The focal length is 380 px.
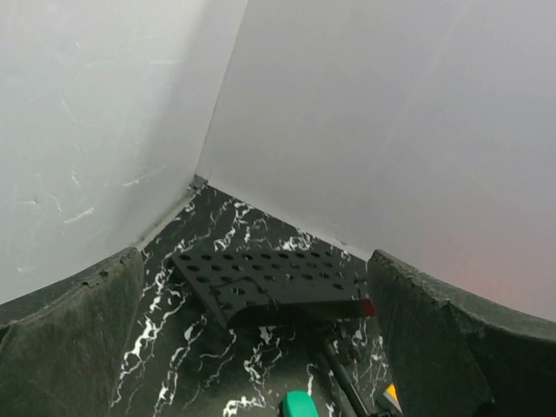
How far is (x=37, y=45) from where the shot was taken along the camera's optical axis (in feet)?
0.945

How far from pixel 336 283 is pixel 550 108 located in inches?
20.79

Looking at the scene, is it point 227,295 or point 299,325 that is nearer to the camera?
point 227,295

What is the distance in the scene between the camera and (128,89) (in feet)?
1.470

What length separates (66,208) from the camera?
42.7 cm

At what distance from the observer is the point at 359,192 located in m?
0.880

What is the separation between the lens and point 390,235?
0.906 metres

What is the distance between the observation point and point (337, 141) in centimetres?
84.3

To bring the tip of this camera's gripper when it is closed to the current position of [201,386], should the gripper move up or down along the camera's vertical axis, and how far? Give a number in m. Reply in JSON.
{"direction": "down", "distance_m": 0.220}

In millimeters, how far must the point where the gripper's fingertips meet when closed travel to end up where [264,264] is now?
584

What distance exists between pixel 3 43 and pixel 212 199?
630mm

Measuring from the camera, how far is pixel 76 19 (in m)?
0.315

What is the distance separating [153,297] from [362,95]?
1.871ft

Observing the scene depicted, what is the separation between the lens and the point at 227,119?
873mm

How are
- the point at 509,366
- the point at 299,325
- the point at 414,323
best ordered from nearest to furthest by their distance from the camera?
1. the point at 509,366
2. the point at 414,323
3. the point at 299,325

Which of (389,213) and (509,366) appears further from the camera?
(389,213)

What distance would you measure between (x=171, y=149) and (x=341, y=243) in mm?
471

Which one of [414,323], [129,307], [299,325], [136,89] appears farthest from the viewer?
[299,325]

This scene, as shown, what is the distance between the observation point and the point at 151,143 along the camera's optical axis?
1.936 feet

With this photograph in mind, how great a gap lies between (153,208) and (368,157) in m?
0.474

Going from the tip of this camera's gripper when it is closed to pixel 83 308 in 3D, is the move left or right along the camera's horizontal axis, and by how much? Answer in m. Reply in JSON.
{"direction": "left", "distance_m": 0.042}

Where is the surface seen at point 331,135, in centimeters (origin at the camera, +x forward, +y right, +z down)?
(84.1, 11.7, -16.2)

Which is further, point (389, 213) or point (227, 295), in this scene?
point (389, 213)

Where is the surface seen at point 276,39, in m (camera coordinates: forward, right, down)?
(0.782, -0.003, -0.351)

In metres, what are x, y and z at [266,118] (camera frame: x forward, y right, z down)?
(0.855, -0.027, -0.204)

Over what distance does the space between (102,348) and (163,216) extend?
0.672 meters

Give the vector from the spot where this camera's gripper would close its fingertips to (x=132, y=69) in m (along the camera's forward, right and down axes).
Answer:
(0.288, -0.163, -0.185)
